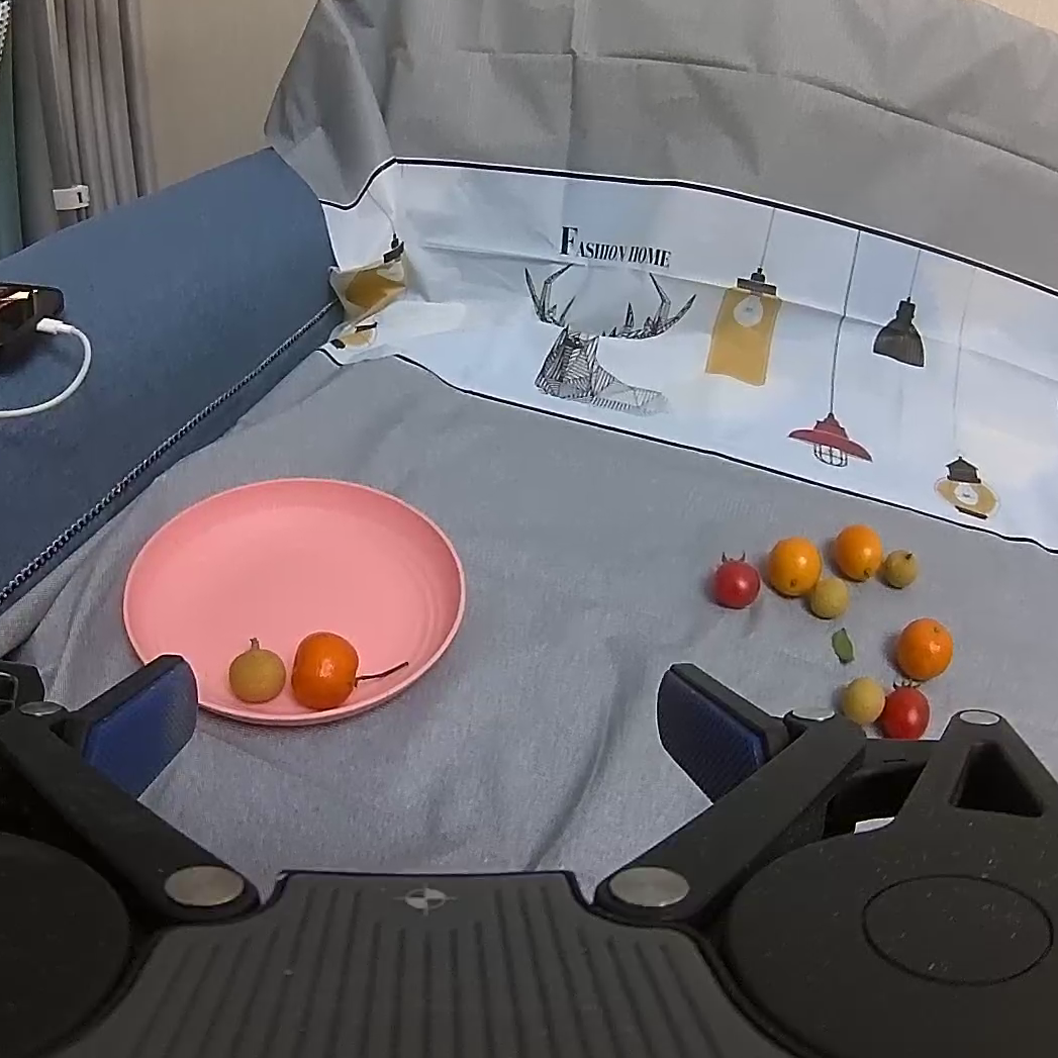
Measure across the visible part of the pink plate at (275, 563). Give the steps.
Real size ≈ 19.7 cm
Edges: (123, 602), (464, 602)
Size in the image = 464 − 123 = 341 px
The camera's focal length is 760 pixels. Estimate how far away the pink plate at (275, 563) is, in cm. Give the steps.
Depth = focal length × real size / size in the image = 760 × 19.7 / 341 = 43.9 cm
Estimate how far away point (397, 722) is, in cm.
37.9
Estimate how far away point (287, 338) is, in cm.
66.5
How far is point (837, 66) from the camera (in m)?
0.561
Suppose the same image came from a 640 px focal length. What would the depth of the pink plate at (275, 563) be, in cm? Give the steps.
Depth = focal length × real size / size in the image = 640 × 19.7 / 341 = 37.0 cm
